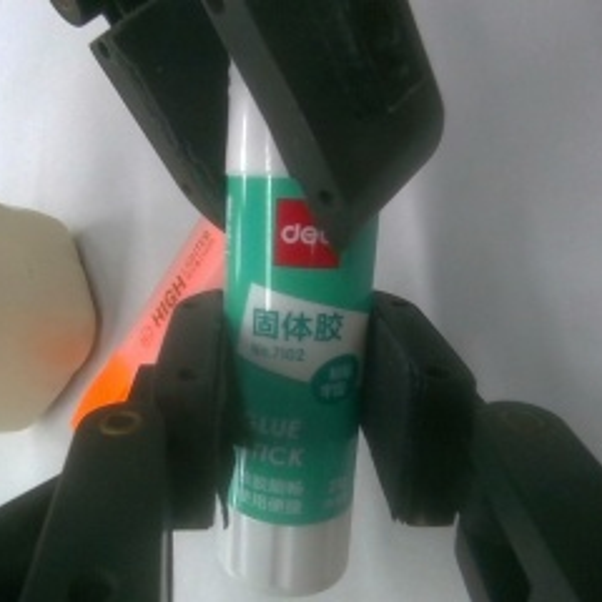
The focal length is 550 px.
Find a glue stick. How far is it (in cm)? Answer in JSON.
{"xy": [299, 284], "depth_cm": 7.4}
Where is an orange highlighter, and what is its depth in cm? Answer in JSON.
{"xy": [196, 272], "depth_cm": 17.1}
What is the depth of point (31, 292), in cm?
20.4
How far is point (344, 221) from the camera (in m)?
0.08
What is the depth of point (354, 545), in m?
0.13
